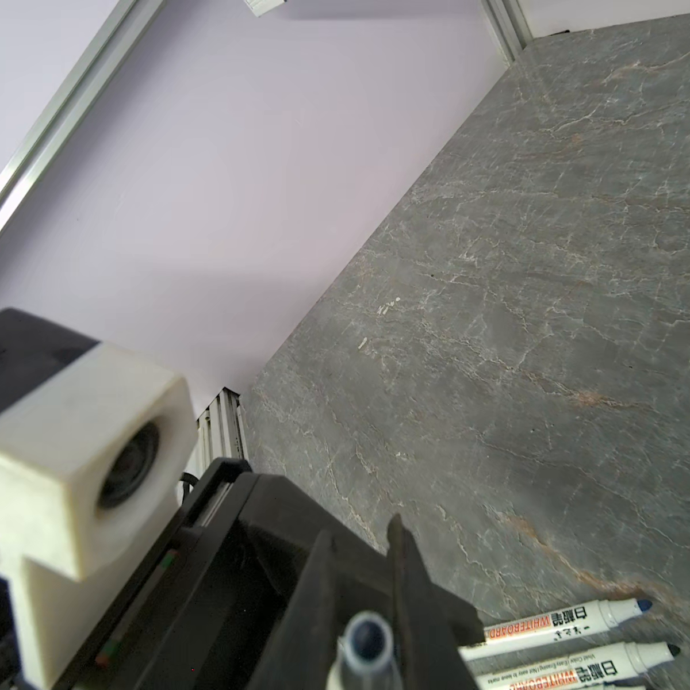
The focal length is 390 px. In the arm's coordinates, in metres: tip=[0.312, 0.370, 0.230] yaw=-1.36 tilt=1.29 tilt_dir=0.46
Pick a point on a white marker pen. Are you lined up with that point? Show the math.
White marker pen: pixel (594, 616)
Going straight down, the gripper lands at: (605, 634)
Offset right in the image ≈ -0.001 m
Offset up in the image ≈ 0.007 m
Image right, in the arm's axes = (cos(yaw), sin(yaw)) = (cos(-1.36), sin(-1.36)) = (0.209, -0.978)
Image up, in the arm's axes = (-sin(yaw), cos(yaw)) = (0.978, 0.209)
Move = offset right * image right + offset up * image up = -0.001 * (0.209, -0.978) + 0.007 * (0.978, 0.209) = (0.007, 0.002) m
Target = tip + move = (0.312, 0.370) + (0.007, 0.002) = (0.319, 0.372) m
Distance to move = sqrt(0.007^2 + 0.002^2) = 0.007 m
Lined up (within 0.02 m)? 0.007 < 0.02, so yes
